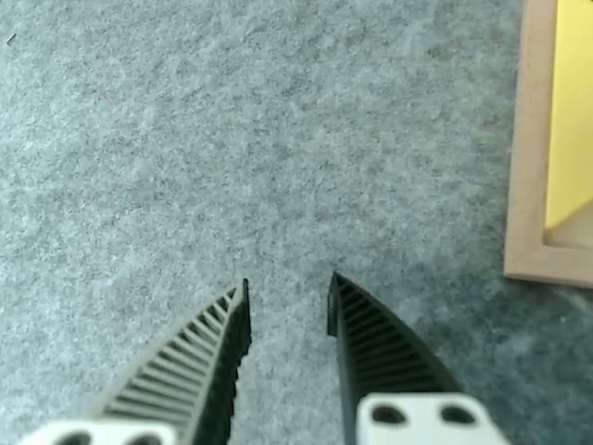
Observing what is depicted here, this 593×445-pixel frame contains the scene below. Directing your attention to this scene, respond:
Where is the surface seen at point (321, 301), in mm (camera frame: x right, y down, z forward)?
(10, 28, 155)

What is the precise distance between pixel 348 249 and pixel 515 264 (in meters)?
0.055

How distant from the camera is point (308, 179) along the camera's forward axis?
17.0 centimetres

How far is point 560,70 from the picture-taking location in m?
0.142

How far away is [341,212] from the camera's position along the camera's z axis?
16.1 centimetres

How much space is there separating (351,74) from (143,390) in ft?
0.470

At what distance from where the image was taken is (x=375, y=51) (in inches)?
6.87

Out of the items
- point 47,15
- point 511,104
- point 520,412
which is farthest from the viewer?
point 47,15

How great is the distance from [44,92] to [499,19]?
23.4cm

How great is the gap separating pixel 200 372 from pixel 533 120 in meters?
0.130

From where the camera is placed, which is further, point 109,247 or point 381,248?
point 109,247

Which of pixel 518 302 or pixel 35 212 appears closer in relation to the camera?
pixel 518 302

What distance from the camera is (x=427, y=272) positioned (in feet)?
0.475

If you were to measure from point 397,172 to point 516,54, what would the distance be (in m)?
0.061

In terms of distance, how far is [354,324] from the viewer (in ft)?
0.349

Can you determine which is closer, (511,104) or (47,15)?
(511,104)

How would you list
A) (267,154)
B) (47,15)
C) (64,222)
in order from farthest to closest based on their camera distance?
(47,15)
(64,222)
(267,154)

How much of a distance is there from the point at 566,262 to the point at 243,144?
0.422 feet

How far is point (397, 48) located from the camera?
172 millimetres

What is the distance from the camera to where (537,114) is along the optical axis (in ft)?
0.461

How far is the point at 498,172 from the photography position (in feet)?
0.479

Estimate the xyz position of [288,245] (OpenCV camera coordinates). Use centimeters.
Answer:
(-0.3, 0.8, 16.5)

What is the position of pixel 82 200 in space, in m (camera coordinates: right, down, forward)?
(-0.105, -0.012, 0.207)
